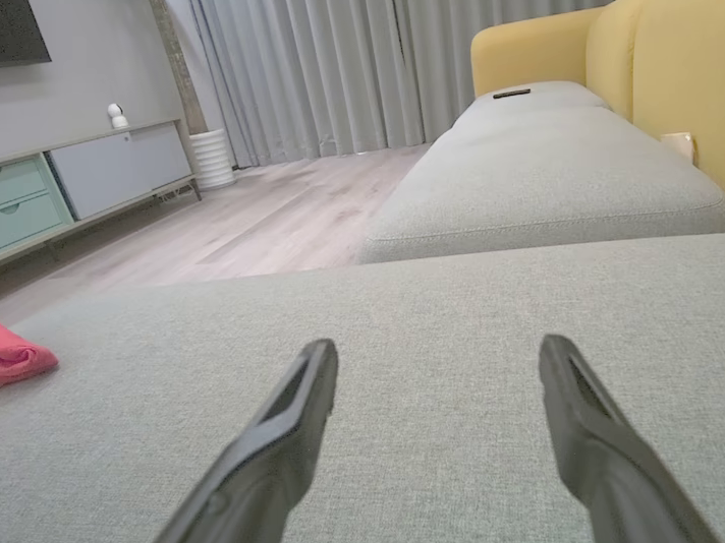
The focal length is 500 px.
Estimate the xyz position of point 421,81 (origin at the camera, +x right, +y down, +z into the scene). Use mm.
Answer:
(448, -1419, 3853)

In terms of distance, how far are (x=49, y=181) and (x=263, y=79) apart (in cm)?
216.3

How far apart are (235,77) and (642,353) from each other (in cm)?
442.8

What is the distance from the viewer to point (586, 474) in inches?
2.97

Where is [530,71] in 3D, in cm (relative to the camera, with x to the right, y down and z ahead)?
(92.4, -110.4, 275.2)

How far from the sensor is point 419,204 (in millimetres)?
800

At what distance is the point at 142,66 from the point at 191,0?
33.94 inches

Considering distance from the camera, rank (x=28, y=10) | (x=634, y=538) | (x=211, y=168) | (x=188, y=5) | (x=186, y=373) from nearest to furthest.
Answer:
(x=634, y=538), (x=186, y=373), (x=28, y=10), (x=211, y=168), (x=188, y=5)

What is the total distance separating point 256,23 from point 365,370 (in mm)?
4255

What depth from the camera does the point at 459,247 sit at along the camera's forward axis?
0.716 metres

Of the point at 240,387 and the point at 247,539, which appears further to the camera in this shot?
the point at 240,387

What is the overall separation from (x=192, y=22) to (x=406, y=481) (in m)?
4.567

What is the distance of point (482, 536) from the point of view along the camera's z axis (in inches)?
7.78

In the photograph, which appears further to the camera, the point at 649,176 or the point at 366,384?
the point at 649,176

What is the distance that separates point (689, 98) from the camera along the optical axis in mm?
915

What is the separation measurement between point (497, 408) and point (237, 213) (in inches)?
107.35

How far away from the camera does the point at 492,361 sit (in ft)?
0.975

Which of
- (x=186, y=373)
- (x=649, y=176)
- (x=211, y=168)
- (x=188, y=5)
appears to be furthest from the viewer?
(x=188, y=5)

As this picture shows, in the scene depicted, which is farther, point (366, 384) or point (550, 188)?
point (550, 188)

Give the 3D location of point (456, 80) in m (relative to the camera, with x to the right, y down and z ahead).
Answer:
(0.705, -1.415, 3.781)

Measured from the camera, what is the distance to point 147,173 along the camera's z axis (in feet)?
9.817

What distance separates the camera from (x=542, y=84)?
230.8 cm

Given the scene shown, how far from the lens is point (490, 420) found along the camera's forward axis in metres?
0.252
